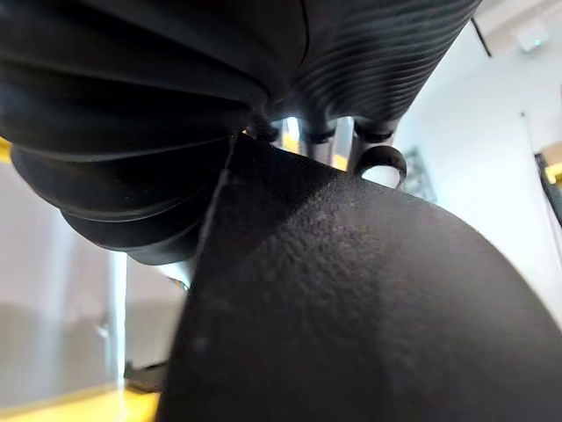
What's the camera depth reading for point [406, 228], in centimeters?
About 7.2 centimetres from the camera.
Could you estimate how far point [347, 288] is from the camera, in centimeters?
Estimated at 5.3 centimetres.
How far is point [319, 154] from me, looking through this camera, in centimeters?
It's 13.4 centimetres away.
